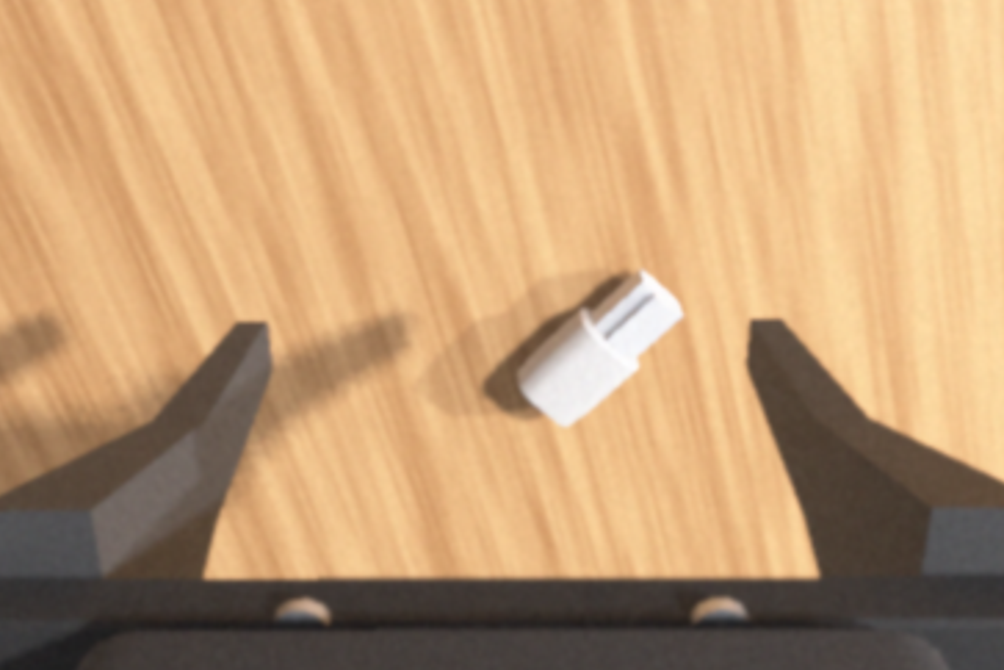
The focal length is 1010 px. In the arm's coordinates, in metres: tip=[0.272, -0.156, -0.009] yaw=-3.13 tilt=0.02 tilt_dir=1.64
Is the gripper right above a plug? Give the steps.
Plug: at (596, 350)
Going straight down, the gripper lands at: (506, 185)
Error right in the picture ≈ 0.019 m
Error up in the picture ≈ -0.033 m
Picture right, in the arm's axes = (cos(yaw), sin(yaw)) = (cos(-3.13), sin(-3.13)) = (-1.000, -0.012)
Picture up, in the arm's axes = (-sin(yaw), cos(yaw)) = (0.012, -1.000)
Move = error right × picture right + error up × picture up = 0.019 × (-1.000, -0.012) + (-0.033) × (0.012, -1.000) = (-0.019, 0.033) m
New position = tip + move = (0.272, -0.156) + (-0.019, 0.033) = (0.253, -0.123) m
Distance to move = √((-0.019)² + 0.033²) = 0.038 m
Lined up (within 0.02 m)? 0.038 ≥ 0.02, so no
